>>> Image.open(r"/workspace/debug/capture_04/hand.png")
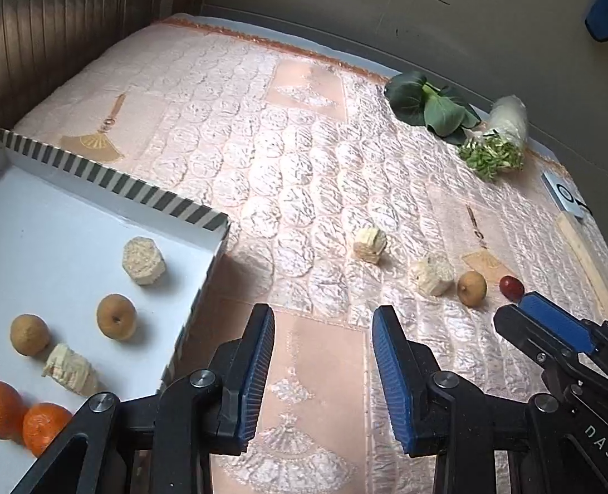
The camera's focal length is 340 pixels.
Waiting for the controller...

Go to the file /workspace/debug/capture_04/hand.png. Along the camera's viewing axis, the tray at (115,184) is 20 centimeters out.
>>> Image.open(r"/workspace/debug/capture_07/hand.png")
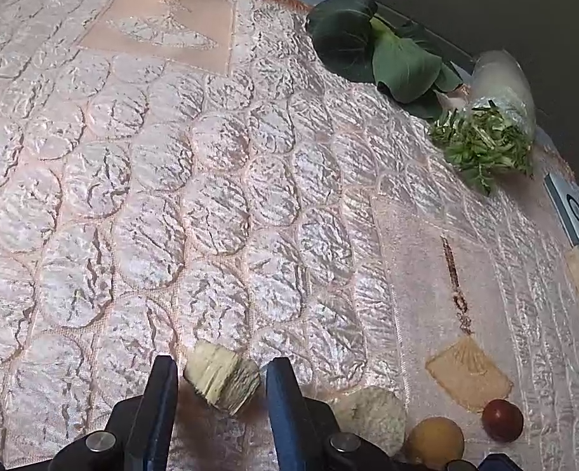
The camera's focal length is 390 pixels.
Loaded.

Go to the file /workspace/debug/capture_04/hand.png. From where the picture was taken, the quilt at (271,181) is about 28 centimeters away.
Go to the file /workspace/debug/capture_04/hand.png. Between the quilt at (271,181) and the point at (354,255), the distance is 9 centimeters.
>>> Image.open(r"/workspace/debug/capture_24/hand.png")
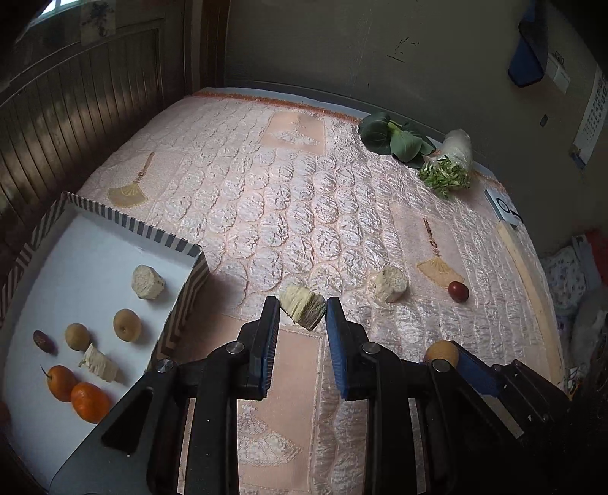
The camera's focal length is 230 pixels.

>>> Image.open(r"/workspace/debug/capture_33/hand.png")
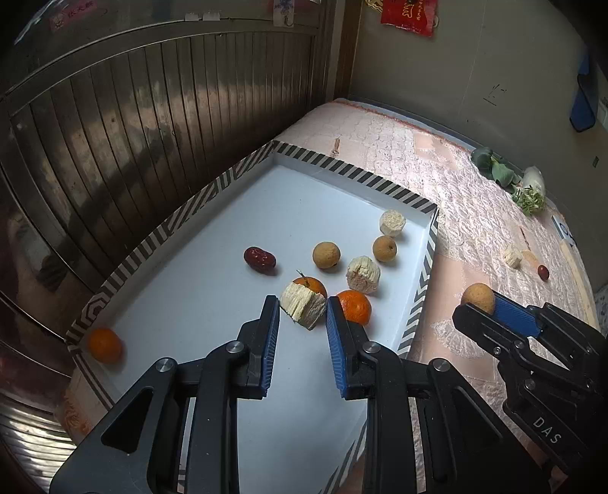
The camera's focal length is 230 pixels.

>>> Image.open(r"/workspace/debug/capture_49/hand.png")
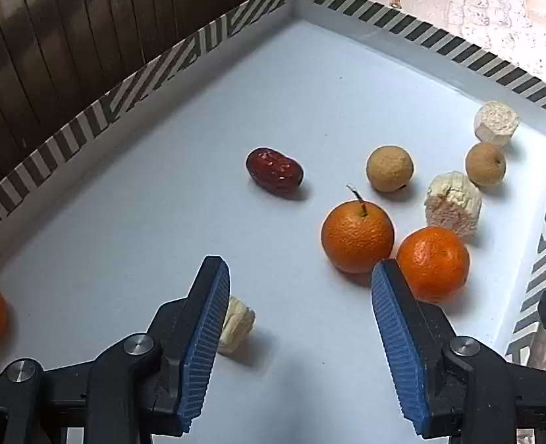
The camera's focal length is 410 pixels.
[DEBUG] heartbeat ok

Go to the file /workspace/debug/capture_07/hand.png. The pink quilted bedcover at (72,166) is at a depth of 15 centimeters.
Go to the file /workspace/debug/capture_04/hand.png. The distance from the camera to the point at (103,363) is 16 centimeters.
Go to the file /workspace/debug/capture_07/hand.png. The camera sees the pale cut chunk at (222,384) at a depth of 11 centimeters.
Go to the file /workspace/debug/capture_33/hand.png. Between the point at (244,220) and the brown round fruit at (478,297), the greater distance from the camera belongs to the point at (244,220).
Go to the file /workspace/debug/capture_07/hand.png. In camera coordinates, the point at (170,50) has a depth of 22 centimeters.
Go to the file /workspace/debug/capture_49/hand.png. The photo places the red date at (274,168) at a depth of 19 centimeters.
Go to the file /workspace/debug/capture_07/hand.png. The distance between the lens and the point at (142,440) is 7 centimeters.
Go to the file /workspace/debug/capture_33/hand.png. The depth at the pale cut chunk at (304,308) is 11 centimeters.
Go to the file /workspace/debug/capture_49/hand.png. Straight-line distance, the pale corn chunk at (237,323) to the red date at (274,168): 8 centimeters.
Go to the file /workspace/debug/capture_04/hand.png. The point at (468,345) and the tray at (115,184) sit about 28 centimeters from each other.
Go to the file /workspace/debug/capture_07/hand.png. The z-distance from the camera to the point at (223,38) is 25 centimeters.
